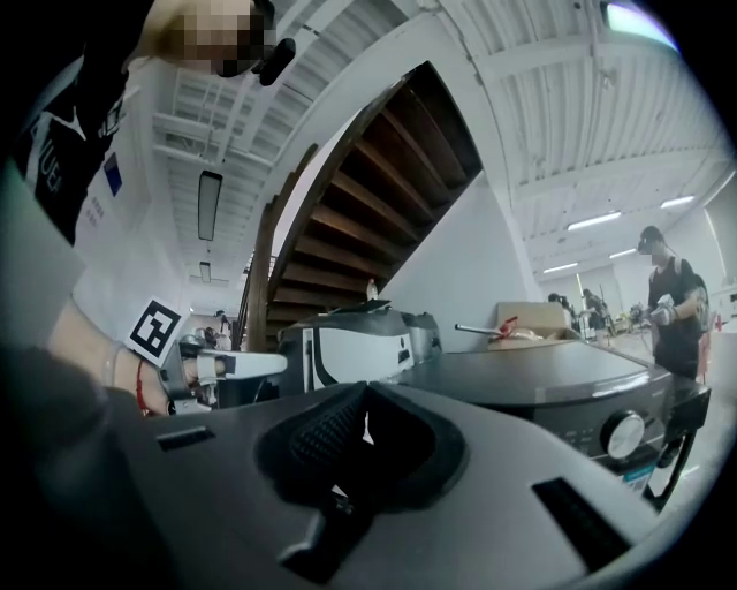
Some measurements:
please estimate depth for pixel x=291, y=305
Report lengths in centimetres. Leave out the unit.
177.5
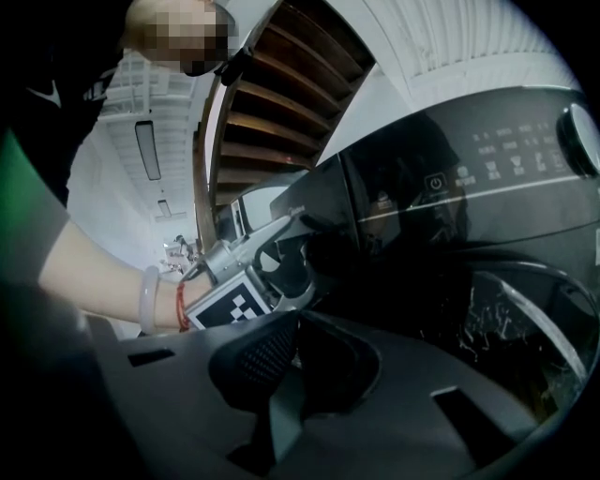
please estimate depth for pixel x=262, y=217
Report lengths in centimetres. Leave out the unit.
59.2
